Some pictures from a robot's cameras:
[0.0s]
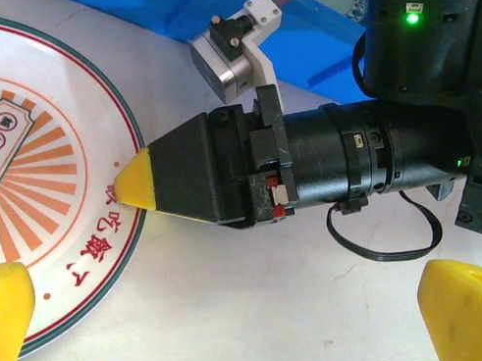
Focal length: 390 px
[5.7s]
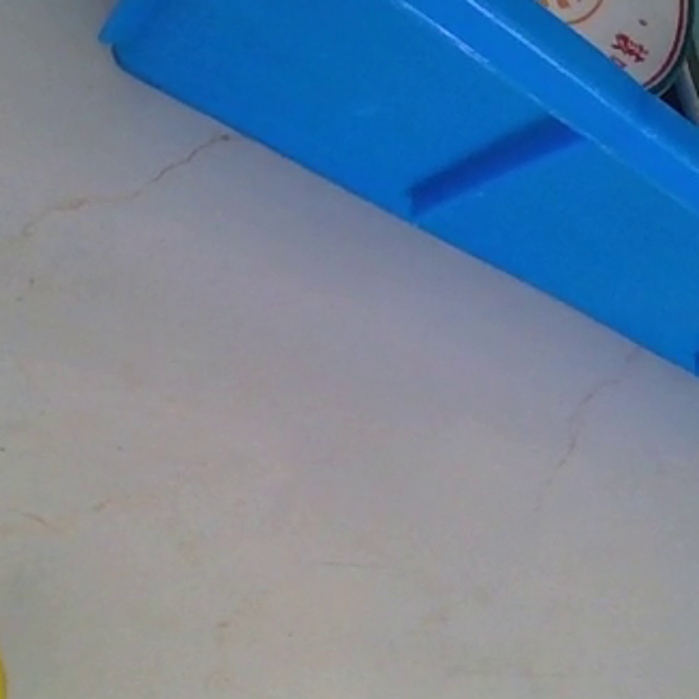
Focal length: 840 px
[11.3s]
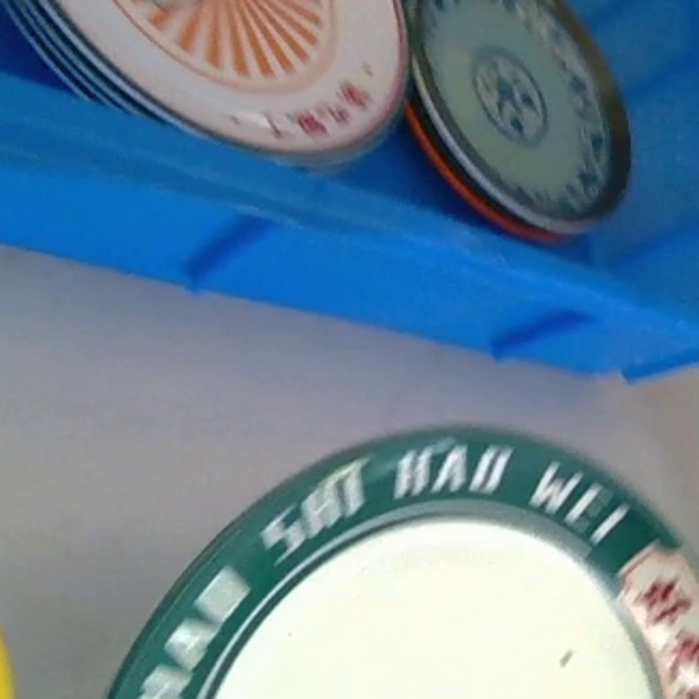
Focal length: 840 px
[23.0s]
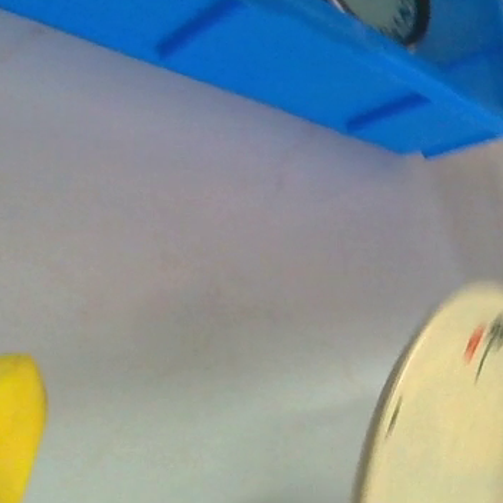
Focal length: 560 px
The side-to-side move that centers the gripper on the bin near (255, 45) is 0.7 in to the left.
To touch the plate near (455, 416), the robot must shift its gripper 2.2 in to the right, 3.3 in down and 2.6 in forward.
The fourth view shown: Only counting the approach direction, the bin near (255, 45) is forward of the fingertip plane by 8.1 in.
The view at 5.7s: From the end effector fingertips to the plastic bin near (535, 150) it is 5.7 in.
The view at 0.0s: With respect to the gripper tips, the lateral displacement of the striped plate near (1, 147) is 4.8 in to the left.
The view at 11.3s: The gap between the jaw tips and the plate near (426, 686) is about 4.7 in.
